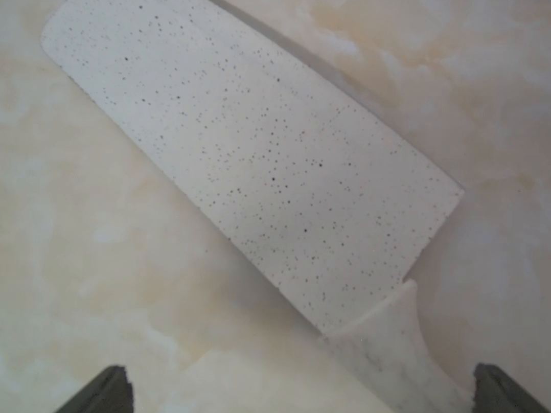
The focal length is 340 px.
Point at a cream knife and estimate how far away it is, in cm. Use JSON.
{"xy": [245, 137], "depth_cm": 14.0}
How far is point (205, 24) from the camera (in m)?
0.154
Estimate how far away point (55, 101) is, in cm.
15.9
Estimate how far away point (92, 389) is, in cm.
8.2
